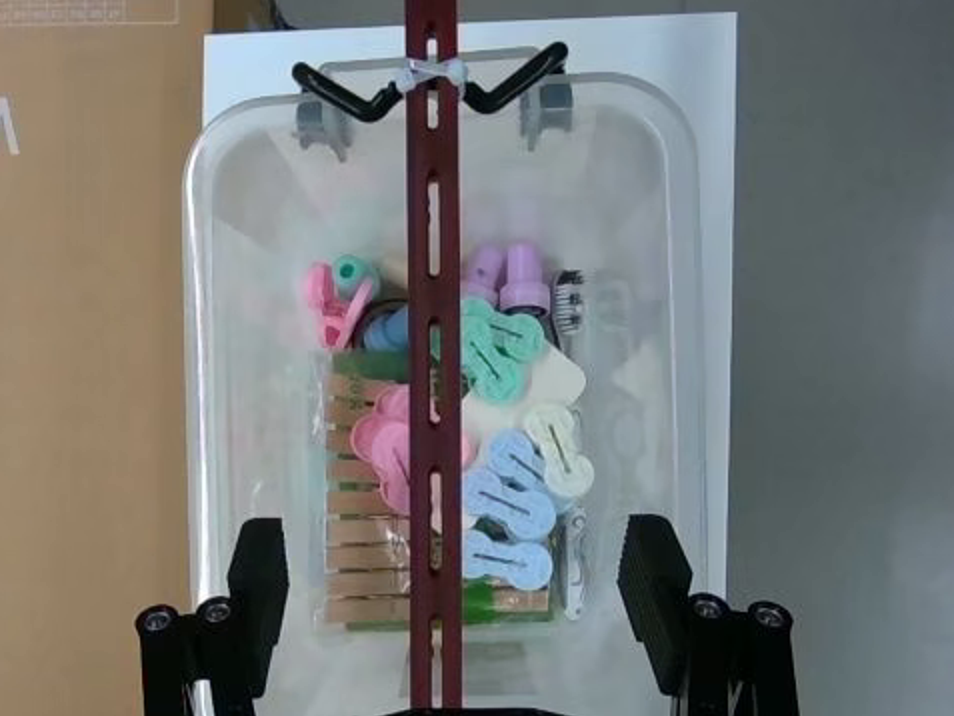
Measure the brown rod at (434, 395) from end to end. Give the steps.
Real size ≈ 20.8 cm
Edges: (432, 83), (436, 619)
Size in pixels = √((436 - 432)² + (619 - 83)²) = 536 px
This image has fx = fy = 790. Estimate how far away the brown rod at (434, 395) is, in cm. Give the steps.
Depth = focal length · real size / size in pixels = 790 · 20.8 / 536 = 30.7 cm
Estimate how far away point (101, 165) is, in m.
0.499
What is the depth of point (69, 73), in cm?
49.7
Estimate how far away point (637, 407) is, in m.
0.447
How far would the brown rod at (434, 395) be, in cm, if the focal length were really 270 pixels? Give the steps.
Depth = focal length · real size / size in pixels = 270 · 20.8 / 536 = 10.5 cm
